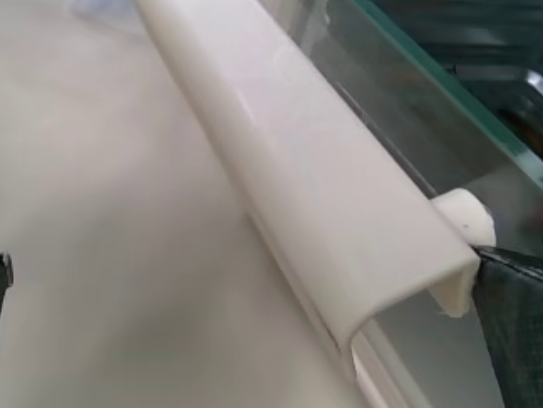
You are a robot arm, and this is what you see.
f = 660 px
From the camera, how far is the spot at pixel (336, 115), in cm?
From where the picture was taken, the spot at pixel (336, 115) is about 11.7 centimetres away.
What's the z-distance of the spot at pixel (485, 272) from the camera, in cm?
The range from the camera to the spot at pixel (485, 272) is 9.7 centimetres.
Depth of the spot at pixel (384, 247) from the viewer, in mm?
Relative to the camera, the spot at pixel (384, 247) sits at a depth of 100 millimetres.
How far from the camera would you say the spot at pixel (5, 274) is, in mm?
The spot at pixel (5, 274) is at a depth of 99 millimetres.
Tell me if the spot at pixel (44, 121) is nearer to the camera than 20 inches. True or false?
True
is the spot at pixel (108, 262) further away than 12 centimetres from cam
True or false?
True
